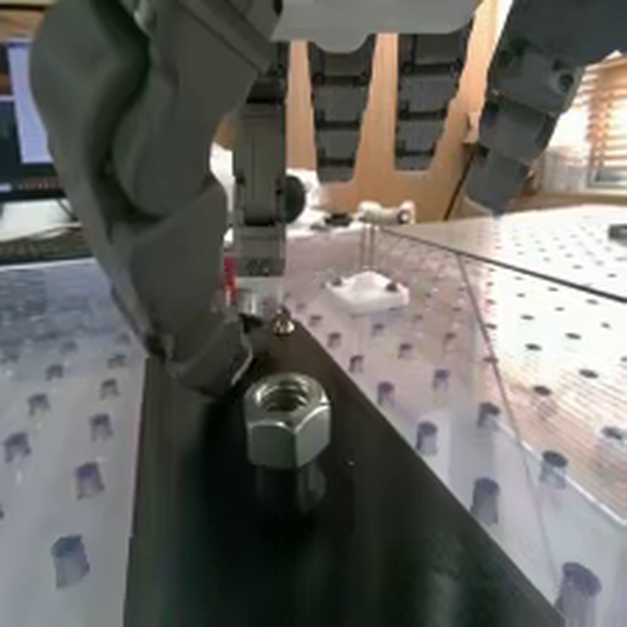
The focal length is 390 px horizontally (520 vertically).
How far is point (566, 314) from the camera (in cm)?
19.8
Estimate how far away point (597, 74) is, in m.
2.40
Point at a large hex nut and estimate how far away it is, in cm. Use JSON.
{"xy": [289, 415], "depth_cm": 7.9}
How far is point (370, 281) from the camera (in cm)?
22.6
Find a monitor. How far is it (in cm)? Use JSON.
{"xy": [26, 169], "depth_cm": 87.5}
